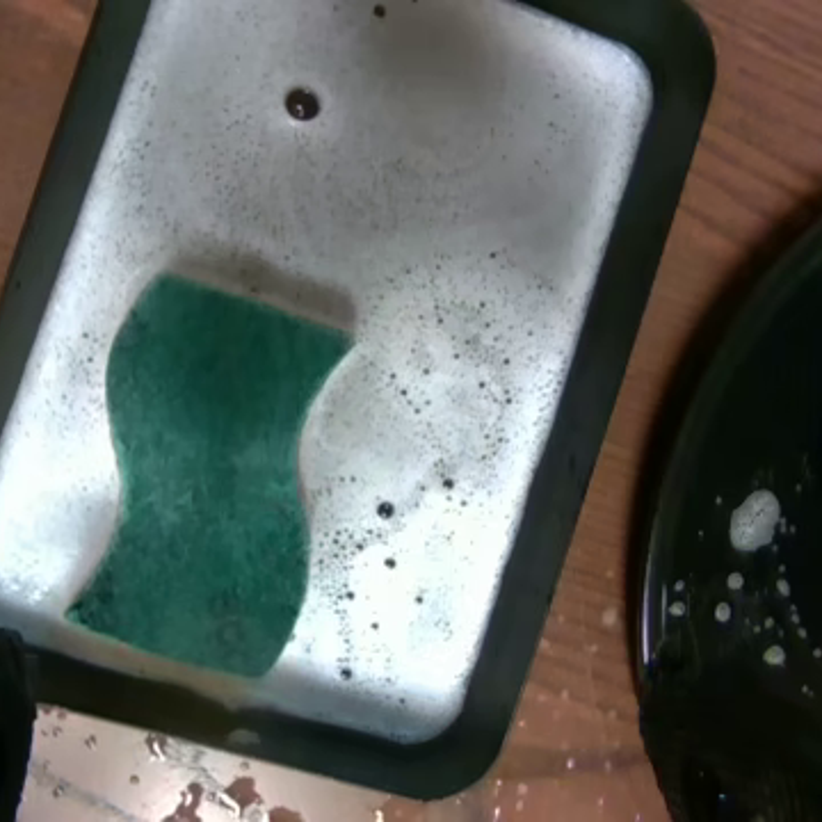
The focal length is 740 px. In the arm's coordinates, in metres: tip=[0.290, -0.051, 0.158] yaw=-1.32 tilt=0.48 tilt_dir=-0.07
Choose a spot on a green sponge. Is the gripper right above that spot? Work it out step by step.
Green sponge: pixel (211, 466)
Going straight down, the gripper lands at: (259, 512)
Gap right in the image ≈ -0.016 m
Gap up in the image ≈ 0.015 m
Image right, in the arm's axes = (cos(yaw), sin(yaw)) = (cos(-1.32), sin(-1.32)) = (0.248, -0.969)
Image up, in the arm's axes = (-sin(yaw), cos(yaw)) = (0.969, 0.248)
Move = gap right * image right + gap up * image up = -0.016 * (0.248, -0.969) + 0.015 * (0.969, 0.248) = (0.011, 0.019) m
Goal = tip + move = (0.290, -0.051) + (0.011, 0.019) = (0.301, -0.032) m
Distance to move = sqrt(0.011^2 + 0.019^2) = 0.022 m
Lined up (within 0.02 m)? 0.022 >= 0.02, so no
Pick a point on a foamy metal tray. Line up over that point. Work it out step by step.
Foamy metal tray: pixel (519, 206)
Going straight down, the gripper lands at: (259, 512)
Gap right in the image ≈ 0.089 m
Gap up in the image ≈ 0.105 m
Image right, in the arm's axes = (cos(yaw), sin(yaw)) = (cos(-1.32), sin(-1.32)) = (0.248, -0.969)
Image up, in the arm's axes = (-sin(yaw), cos(yaw)) = (0.969, 0.248)
Move = gap right * image right + gap up * image up = 0.089 * (0.248, -0.969) + 0.105 * (0.969, 0.248) = (0.124, -0.060) m
Goal = tip + move = (0.290, -0.051) + (0.124, -0.060) = (0.414, -0.111) m
Distance to move = sqrt(0.124^2 + (-0.060)^2) = 0.138 m
Lined up before the move (within 0.02 m)? 0.138 >= 0.02, so no
